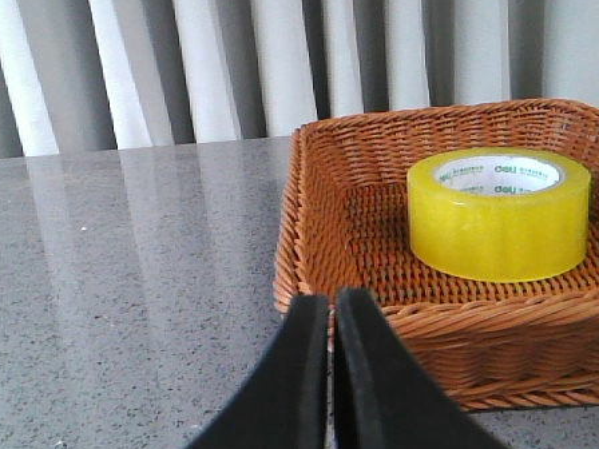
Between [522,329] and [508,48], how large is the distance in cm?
55.8

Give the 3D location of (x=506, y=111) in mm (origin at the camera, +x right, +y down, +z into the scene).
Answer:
(176, -96, 545)

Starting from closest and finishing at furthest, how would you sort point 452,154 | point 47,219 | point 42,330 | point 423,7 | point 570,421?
1. point 570,421
2. point 42,330
3. point 452,154
4. point 47,219
5. point 423,7

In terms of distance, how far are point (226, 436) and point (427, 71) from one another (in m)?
0.736

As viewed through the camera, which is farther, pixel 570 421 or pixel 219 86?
pixel 219 86

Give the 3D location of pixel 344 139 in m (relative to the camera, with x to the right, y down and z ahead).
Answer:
(0.038, -0.072, 0.554)

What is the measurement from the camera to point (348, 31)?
2.405 ft

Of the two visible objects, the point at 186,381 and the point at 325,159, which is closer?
the point at 186,381

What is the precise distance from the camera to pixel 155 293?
441 millimetres

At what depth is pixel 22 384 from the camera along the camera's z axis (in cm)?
36.4

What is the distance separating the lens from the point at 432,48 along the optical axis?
2.474 feet

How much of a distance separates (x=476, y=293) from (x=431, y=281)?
0.030 m

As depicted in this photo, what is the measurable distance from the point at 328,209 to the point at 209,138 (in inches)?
15.46

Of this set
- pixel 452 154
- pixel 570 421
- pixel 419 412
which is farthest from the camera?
pixel 452 154

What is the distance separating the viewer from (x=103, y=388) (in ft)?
1.152

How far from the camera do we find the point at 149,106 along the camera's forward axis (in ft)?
2.562

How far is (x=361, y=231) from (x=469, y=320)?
0.219 metres

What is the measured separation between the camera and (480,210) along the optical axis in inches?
14.45

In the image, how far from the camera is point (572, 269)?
0.392 metres

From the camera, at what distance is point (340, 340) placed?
9.9cm

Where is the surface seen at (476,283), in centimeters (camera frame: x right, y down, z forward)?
(10.6, 3.5, 38.9)

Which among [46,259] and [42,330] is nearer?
[42,330]

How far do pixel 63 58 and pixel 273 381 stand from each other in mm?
771
